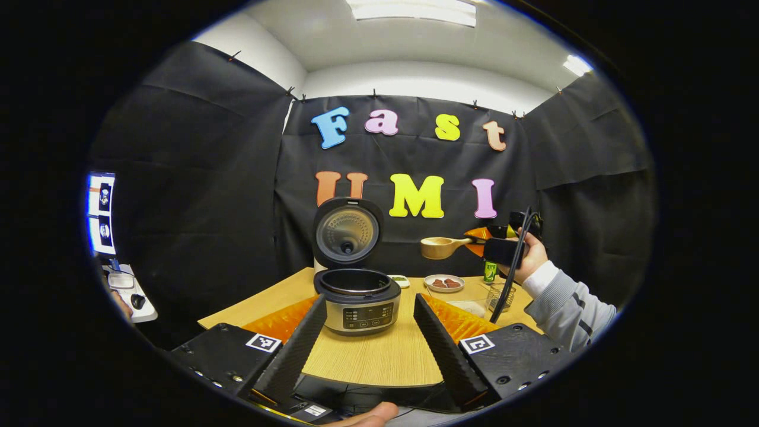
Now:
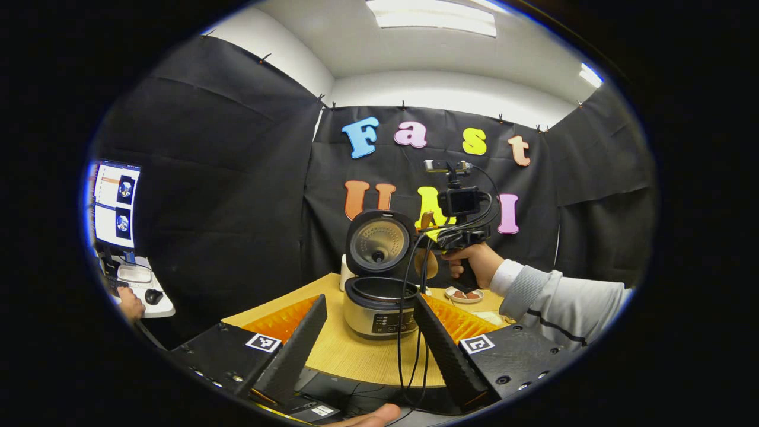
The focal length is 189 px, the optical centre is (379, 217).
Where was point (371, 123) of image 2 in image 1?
[341, 112]
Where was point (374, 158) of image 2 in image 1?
[344, 147]
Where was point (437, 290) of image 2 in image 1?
[415, 280]
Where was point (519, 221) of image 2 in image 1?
[496, 206]
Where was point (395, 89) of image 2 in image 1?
[368, 80]
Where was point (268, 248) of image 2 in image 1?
[242, 246]
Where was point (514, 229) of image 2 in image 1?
[492, 213]
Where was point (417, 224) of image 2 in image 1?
[392, 212]
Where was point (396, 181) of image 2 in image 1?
[368, 170]
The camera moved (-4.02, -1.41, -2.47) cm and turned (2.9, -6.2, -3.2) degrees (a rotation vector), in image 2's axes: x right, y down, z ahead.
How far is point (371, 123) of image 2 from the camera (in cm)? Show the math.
Match in image 1: (341, 112)
Lens distortion: too large to triangulate
Estimated depth ≈ 120.6 cm
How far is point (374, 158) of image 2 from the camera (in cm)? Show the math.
Match in image 1: (344, 147)
Lens distortion: too large to triangulate
Estimated depth ≈ 120.2 cm
